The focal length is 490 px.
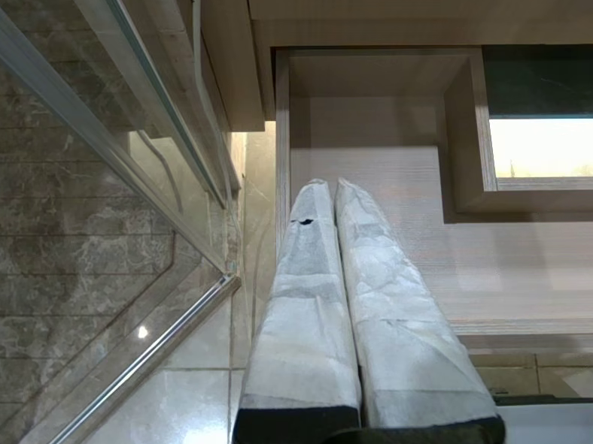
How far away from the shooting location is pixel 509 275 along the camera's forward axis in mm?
697

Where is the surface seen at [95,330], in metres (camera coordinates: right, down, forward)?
(-0.372, 0.202, 0.889)

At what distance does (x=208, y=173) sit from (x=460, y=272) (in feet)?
1.315

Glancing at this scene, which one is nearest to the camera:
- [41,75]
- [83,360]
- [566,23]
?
[41,75]

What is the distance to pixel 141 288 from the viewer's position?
91.3cm

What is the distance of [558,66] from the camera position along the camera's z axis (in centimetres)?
81.9

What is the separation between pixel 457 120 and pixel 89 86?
0.522 m

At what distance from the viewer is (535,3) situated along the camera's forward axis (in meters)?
0.510

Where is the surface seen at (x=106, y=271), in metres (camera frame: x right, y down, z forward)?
(-0.364, 0.095, 0.918)

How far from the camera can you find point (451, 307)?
2.247 feet

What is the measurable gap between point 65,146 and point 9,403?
488 mm

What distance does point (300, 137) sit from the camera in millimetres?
745

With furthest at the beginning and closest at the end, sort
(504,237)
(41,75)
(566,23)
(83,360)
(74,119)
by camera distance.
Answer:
(83,360)
(504,237)
(566,23)
(74,119)
(41,75)

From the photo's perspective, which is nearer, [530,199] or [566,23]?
[566,23]

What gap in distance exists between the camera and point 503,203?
66.3 centimetres

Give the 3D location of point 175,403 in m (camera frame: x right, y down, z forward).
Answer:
(-0.221, 0.330, 0.877)

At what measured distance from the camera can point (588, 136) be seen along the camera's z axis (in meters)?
0.784

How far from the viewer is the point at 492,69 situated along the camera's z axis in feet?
2.678

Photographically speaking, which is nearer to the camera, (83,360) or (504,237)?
(504,237)

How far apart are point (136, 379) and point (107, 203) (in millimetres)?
341

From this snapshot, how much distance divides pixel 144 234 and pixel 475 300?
2.000 ft

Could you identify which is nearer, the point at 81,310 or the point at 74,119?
the point at 74,119

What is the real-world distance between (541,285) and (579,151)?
24.0 centimetres
